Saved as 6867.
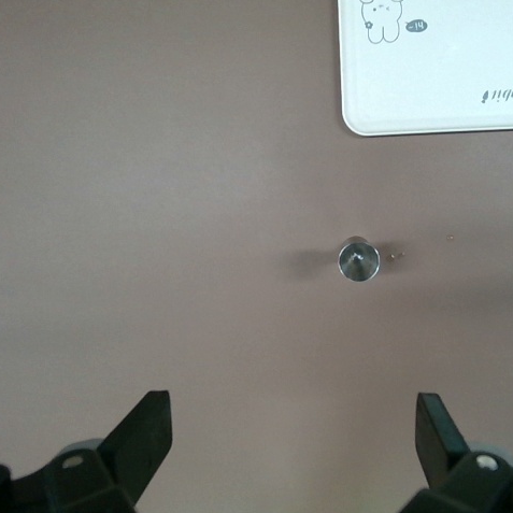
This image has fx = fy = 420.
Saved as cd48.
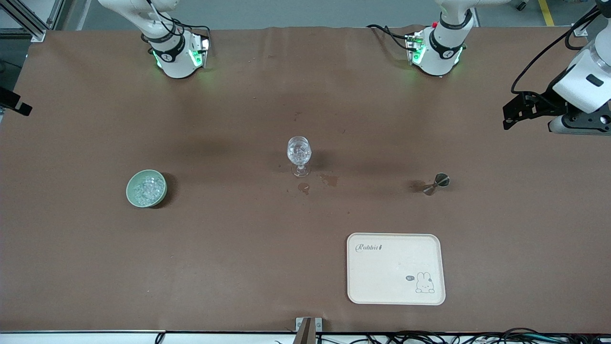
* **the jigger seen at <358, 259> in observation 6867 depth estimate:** 577mm
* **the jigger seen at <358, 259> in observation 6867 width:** 60mm
